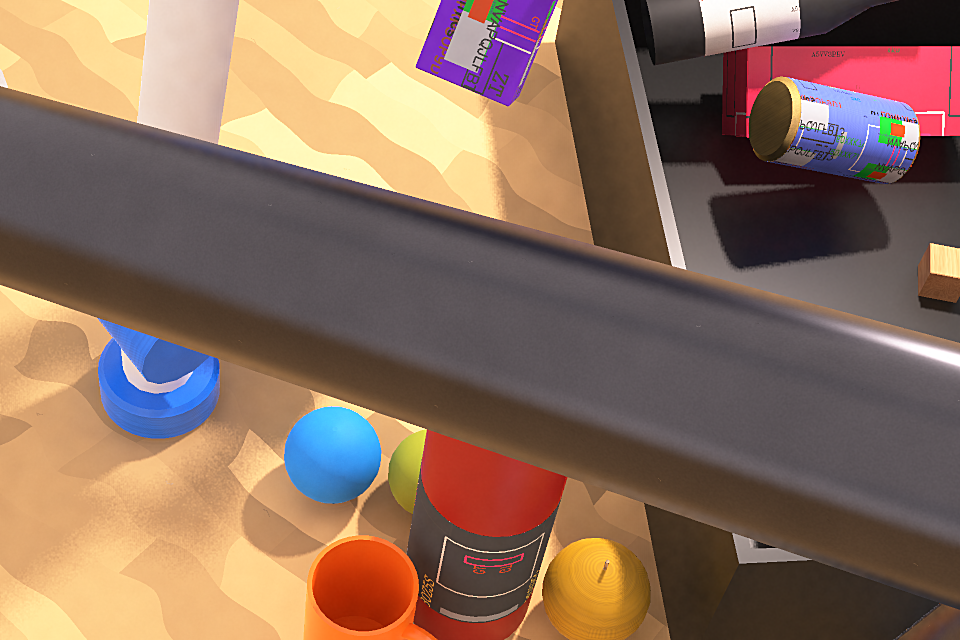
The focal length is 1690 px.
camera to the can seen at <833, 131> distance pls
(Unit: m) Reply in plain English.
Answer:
Around 1.28 metres.
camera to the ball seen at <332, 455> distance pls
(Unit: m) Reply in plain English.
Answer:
Around 1.13 metres.
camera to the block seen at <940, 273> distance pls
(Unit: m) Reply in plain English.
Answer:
Around 1.32 metres.
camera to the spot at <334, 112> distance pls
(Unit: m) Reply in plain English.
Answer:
Around 1.39 metres.
